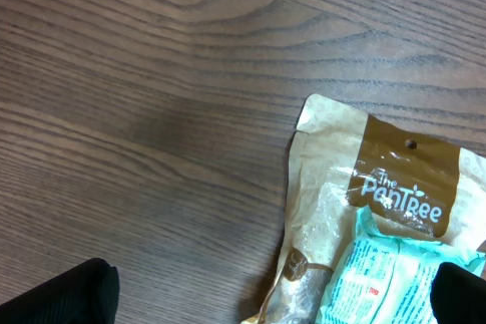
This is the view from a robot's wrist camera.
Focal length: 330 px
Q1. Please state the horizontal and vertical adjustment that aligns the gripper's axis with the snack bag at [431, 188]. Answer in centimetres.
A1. 10.6 cm right / 3.4 cm down.

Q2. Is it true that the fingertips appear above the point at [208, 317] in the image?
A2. Yes.

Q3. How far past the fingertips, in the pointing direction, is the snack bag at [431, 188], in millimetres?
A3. 111 mm.

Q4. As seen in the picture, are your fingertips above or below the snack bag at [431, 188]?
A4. Below.

